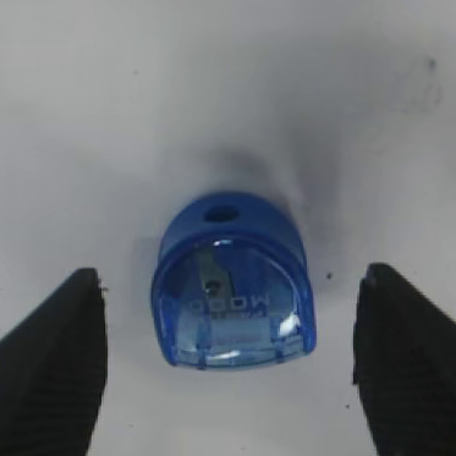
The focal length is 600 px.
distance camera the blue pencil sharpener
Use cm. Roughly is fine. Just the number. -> 13
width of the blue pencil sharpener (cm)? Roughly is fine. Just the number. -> 3
